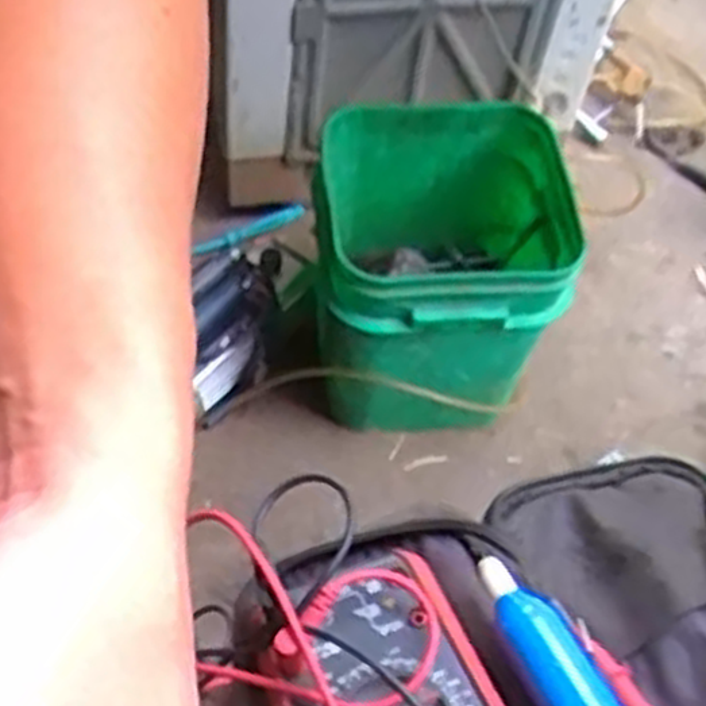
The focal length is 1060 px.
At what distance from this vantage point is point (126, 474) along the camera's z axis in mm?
212

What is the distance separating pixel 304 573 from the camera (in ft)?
1.453

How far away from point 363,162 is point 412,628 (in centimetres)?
118.1

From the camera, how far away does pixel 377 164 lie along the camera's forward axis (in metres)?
1.517

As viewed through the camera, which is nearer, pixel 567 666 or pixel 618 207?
pixel 567 666

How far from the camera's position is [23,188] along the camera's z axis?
0.815ft

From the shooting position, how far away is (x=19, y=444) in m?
0.223

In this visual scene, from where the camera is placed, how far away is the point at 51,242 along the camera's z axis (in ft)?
0.797

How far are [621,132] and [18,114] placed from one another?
1.782 metres

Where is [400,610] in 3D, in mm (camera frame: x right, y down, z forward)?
(18, 100, 401)

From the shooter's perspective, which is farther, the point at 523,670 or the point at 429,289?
the point at 429,289

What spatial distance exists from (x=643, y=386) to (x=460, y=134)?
0.438 metres

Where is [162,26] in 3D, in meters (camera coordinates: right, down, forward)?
(-0.050, -0.084, 0.287)

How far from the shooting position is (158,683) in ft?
0.627

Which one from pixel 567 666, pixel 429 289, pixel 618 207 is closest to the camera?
pixel 567 666

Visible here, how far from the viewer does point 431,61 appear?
1.579 metres

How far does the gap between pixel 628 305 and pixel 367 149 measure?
491 mm

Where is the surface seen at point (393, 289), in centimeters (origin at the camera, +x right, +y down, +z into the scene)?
(4.5, -7.0, 124.4)

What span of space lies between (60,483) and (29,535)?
1.6 cm

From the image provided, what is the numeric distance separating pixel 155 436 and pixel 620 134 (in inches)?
71.53

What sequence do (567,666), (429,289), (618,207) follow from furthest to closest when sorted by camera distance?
1. (618,207)
2. (429,289)
3. (567,666)

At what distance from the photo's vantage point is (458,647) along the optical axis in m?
0.394
